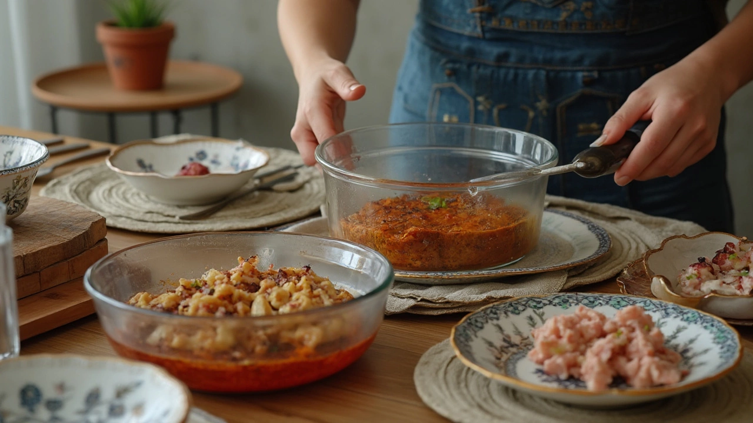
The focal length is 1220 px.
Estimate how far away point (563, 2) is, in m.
1.46
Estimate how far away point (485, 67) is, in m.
1.54
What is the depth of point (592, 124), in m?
1.52
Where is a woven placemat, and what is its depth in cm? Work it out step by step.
Location: (164, 215)
Edges: (42, 195), (325, 197)
Size in pixels = √((325 − 42)² + (197 − 195)²) = 283 px
Actual size ≈ 32.3 cm
Depth = focal length × actual size ÷ size in pixels = 1220 × 32.3 ÷ 283 = 139.2 cm
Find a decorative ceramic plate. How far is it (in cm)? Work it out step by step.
Location: (545, 257)
Edges: (280, 230), (610, 248)
Size in pixels = √((610 − 280)² + (248 − 230)²) = 330 px
Actual size ≈ 33.1 cm
Depth = focal length × actual size ÷ size in pixels = 1220 × 33.1 ÷ 330 = 122.4 cm
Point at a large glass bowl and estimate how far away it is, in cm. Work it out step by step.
Location: (242, 331)
Edges: (95, 304), (382, 313)
Size in pixels = √((382 − 95)² + (313 − 304)²) = 287 px
Actual size ≈ 22.2 cm
Depth = focal length × actual size ÷ size in pixels = 1220 × 22.2 ÷ 287 = 94.4 cm
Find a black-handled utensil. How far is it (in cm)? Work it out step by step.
Location: (583, 160)
Edges: (470, 181), (639, 140)
Size in pixels = √((639 − 470)² + (181 − 140)²) = 174 px
Actual size ≈ 16.7 cm
Depth = focal length × actual size ÷ size in pixels = 1220 × 16.7 ÷ 174 = 117.1 cm
